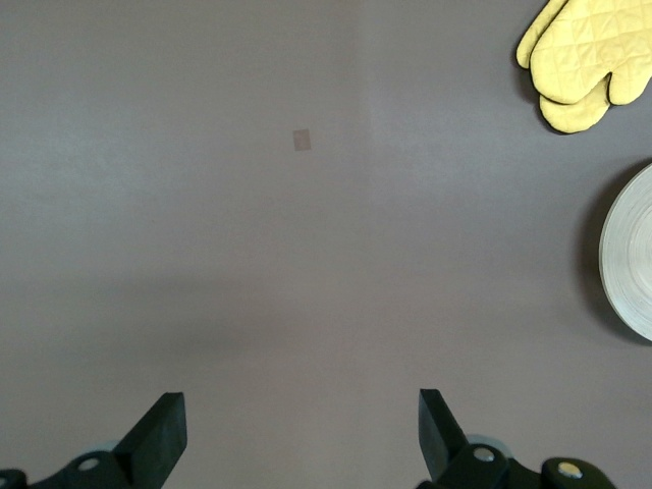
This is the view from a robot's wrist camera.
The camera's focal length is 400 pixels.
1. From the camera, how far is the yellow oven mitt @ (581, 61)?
~53.6 cm
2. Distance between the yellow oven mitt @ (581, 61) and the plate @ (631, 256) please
~28.7 cm
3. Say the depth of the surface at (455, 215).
~58.9 cm
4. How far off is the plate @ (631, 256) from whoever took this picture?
~57.4 cm
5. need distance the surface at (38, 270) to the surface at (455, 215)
~63.0 cm
